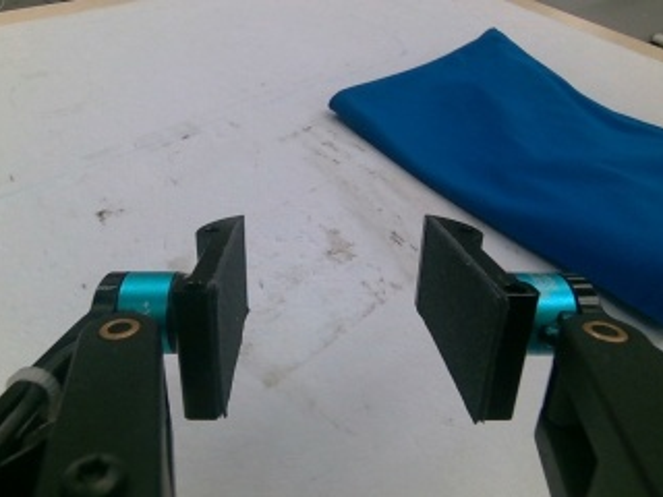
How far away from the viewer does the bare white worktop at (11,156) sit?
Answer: Maybe 9 inches.
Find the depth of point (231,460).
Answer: The camera is 6 inches from point (231,460).
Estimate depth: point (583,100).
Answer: I'd say 14 inches.
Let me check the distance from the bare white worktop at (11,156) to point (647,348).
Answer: roughly 11 inches
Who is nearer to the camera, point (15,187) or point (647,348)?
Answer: Looks like point (647,348).
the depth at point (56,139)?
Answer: 10 inches or so.
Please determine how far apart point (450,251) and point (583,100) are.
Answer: It comes to 12 inches.
